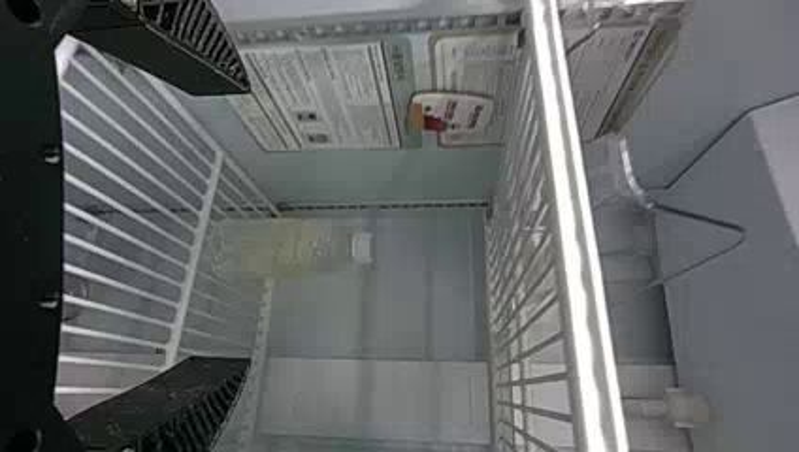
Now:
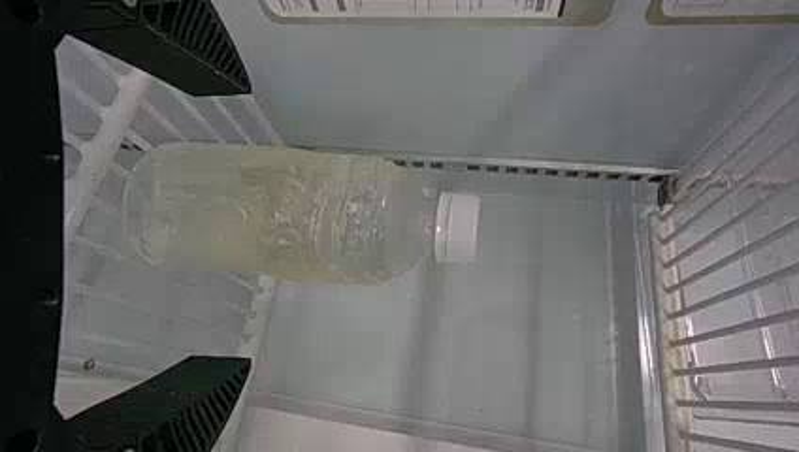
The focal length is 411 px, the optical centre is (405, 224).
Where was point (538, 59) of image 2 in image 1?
[397, 160]
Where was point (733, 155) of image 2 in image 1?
[497, 197]
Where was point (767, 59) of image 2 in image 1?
[496, 156]
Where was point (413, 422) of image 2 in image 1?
[362, 355]
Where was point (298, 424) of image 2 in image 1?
[297, 363]
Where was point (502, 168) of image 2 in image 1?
[400, 205]
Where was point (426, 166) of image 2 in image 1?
[357, 208]
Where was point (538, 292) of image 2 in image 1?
[428, 275]
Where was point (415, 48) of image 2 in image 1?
[338, 159]
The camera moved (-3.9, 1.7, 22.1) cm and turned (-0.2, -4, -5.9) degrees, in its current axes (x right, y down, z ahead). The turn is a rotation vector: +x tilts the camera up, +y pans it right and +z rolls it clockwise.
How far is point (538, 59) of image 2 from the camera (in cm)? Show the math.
Match in image 1: (397, 160)
Lens distortion: small
Corrected for the turn = (397, 160) rotated by (0.2, 4, 5.9) degrees = (432, 159)
Shift in x = 432 - 538 = -106 px
Pixels from centre = 432 - 405 = 27 px
Depth = (focal length × move right - pixels from centre × move ahead) / shift = (411 × (-3.9) - 27 × 22.1) / (-106) = (-1602.9 - 596.7) / (-106) = -2199.6 / (-106) = 20.8 cm
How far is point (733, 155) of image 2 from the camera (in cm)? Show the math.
Match in image 1: (497, 197)
Lens distortion: small
Corrected for the turn = (497, 197) rotated by (0.2, 4, 5.9) degrees = (530, 206)
Shift in x = 530 - 733 = -203 px
Pixels from centre = 530 - 405 = 125 px
Depth = (focal length × move right - pixels from centre × move ahead) / shift = (411 × (-3.9) - 125 × 22.1) / (-203) = (-1602.9 - 2762.5) / (-203) = -4365.4 / (-203) = 21.5 cm
